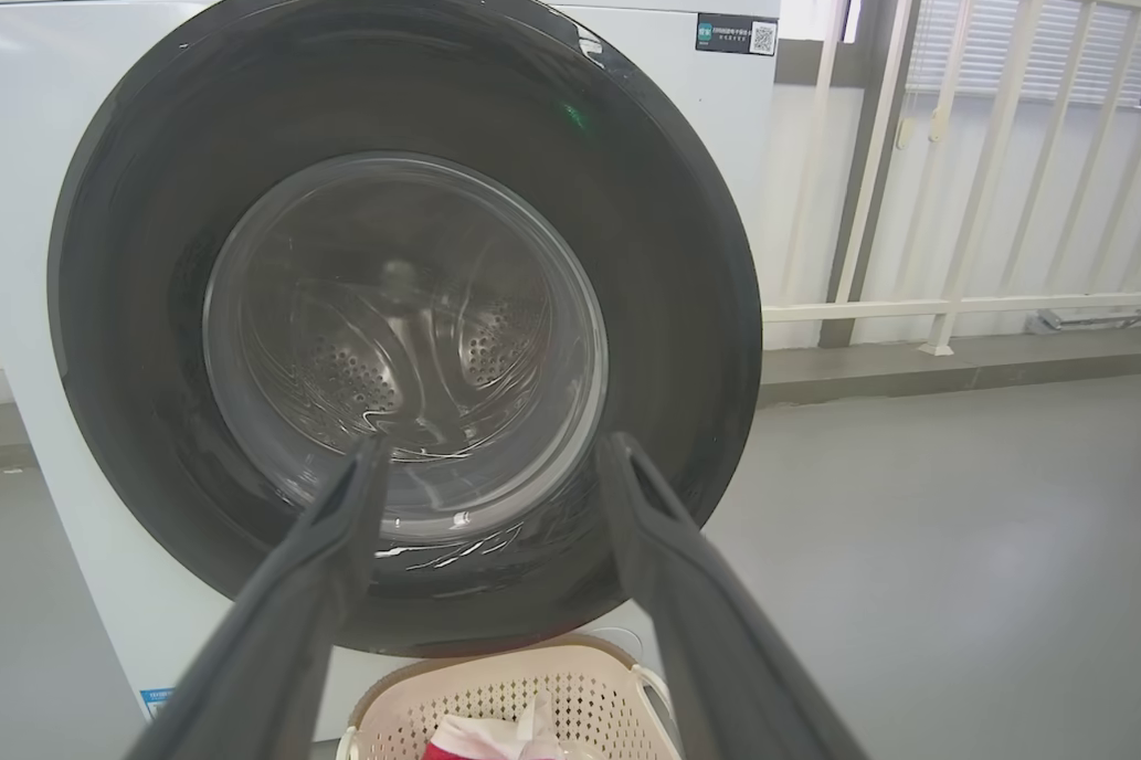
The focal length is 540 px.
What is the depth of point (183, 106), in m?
0.31
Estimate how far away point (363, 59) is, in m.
0.30
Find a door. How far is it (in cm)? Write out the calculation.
Position in the image: (671, 307)
Opposite edges: (49, 326), (758, 309)
Span in pixels = √((758 - 49)² + (326 - 309)²) = 709 px
Real span ≈ 46.1 cm
Depth = focal length · real span / span in pixels = 540 · 46.1 / 709 = 35.1 cm
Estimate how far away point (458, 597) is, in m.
0.44
